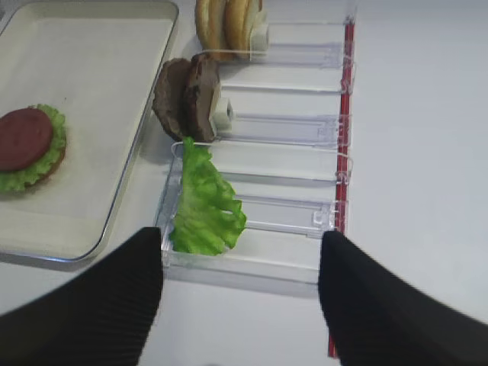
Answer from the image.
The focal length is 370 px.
- In this wrist-cam shot, is the red strip at (341, 191) right of the fingers?
(A) No
(B) Yes
- B
- Along the line the hand is pointing, how far ahead of the fingertips does the red strip at (341, 191) lie?
(A) 234 mm
(B) 23 mm
(C) 51 mm
(D) 109 mm
- A
